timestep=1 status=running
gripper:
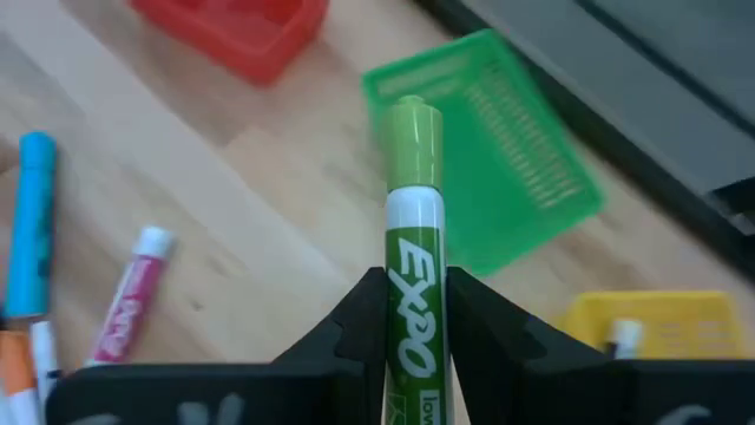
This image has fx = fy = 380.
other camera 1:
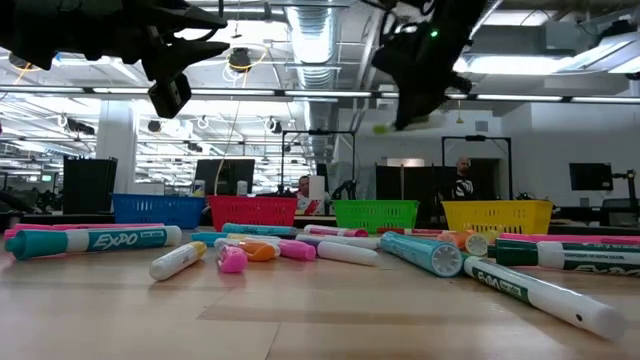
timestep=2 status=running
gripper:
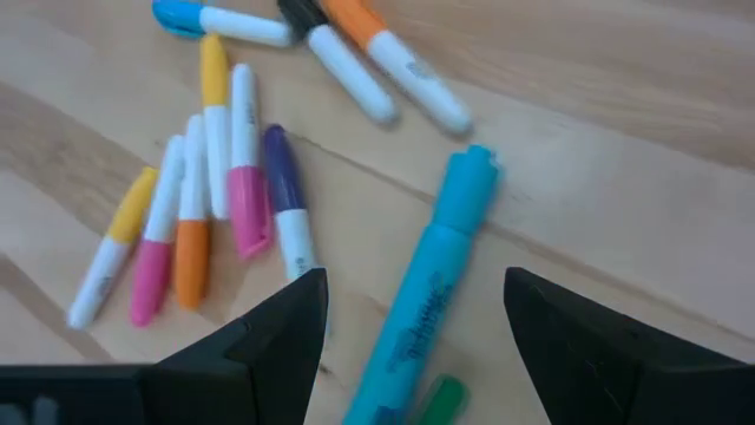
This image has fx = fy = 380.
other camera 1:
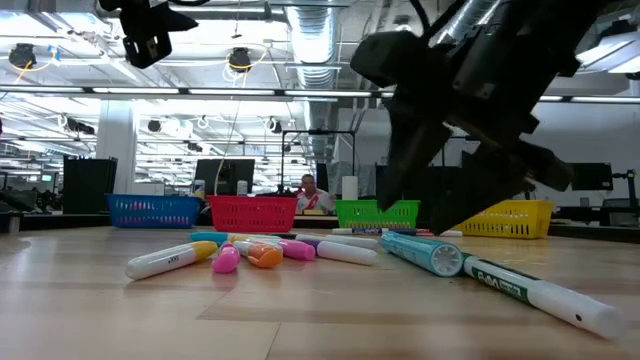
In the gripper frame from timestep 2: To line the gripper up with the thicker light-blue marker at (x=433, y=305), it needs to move 0.3 inches right.
